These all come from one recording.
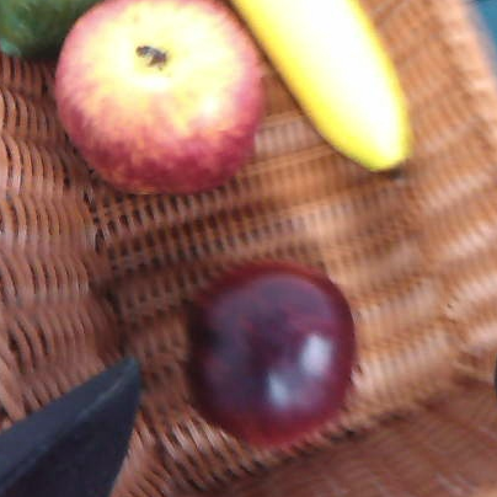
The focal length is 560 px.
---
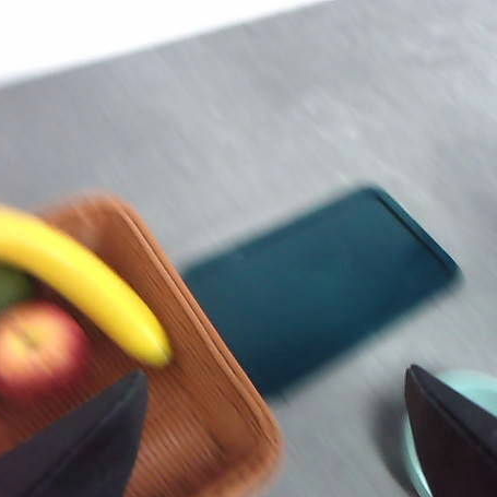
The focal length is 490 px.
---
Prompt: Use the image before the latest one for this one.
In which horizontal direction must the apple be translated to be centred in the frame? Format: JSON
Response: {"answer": "right"}

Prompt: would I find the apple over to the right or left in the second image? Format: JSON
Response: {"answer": "left"}

